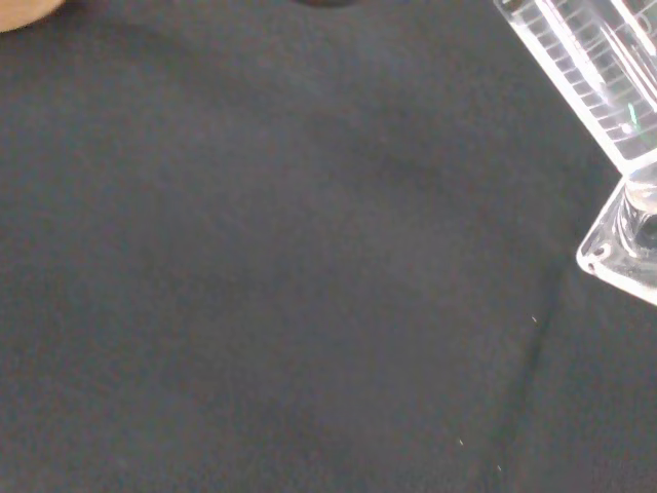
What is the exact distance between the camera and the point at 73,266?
0.208 m

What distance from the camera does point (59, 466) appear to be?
189 millimetres

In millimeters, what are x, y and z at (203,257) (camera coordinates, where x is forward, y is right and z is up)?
(222, -45, -3)

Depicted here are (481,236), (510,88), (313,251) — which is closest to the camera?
(313,251)

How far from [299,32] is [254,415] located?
157mm

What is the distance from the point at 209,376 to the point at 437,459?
3.42 inches

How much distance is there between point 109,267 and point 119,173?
0.035m

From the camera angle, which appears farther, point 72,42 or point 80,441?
point 72,42

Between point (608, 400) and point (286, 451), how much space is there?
0.135 meters

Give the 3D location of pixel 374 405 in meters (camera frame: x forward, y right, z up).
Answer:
(0.225, 0.015, -0.057)

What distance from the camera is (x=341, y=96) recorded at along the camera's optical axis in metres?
0.261

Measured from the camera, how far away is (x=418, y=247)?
0.250m

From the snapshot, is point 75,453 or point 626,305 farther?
point 626,305

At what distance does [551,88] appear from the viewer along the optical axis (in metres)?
0.298

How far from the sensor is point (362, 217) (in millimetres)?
246

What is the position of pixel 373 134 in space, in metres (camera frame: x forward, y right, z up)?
(0.260, 0.017, 0.047)

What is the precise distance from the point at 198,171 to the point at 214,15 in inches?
2.70

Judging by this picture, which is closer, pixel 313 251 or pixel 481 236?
pixel 313 251

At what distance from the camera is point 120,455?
19.5 centimetres

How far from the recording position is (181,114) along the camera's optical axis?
23.6 centimetres

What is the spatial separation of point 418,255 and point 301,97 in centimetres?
8.0

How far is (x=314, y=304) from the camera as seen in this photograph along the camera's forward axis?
229 millimetres

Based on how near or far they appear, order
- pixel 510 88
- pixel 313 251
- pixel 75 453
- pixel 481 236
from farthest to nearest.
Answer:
pixel 510 88 > pixel 481 236 > pixel 313 251 > pixel 75 453
